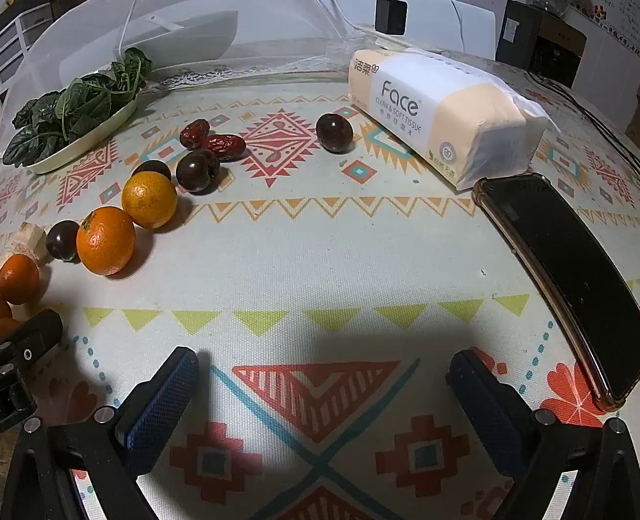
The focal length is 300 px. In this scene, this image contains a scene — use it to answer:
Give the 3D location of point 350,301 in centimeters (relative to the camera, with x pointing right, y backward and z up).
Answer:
(1.3, -13.1, -1.8)

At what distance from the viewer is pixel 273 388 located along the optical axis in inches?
4.26

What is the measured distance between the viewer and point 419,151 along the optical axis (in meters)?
0.183

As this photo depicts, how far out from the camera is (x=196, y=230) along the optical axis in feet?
0.518

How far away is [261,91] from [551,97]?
483mm

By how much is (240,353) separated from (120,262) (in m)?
0.079

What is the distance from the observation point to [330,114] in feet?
0.614

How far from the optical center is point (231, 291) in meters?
0.135

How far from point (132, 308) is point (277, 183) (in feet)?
0.364

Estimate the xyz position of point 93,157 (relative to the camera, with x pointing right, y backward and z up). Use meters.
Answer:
(-0.223, -0.222, 0.102)

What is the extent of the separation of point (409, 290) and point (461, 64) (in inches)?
6.93

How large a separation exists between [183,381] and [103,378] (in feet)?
0.180

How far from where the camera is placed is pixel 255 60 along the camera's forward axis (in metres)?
0.280

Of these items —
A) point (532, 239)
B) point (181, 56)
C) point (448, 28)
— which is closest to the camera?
point (532, 239)

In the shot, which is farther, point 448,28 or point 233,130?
point 448,28

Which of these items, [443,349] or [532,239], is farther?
[532,239]

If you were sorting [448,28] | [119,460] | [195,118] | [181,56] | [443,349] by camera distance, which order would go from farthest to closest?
[448,28] > [181,56] > [195,118] > [443,349] > [119,460]

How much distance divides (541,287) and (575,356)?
43 mm

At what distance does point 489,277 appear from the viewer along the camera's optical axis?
0.137 metres

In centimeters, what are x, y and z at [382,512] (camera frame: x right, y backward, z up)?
(2.2, -7.8, -9.0)

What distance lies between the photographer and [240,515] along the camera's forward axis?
7.7cm

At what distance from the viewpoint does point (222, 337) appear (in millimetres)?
121

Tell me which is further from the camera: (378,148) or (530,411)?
(378,148)
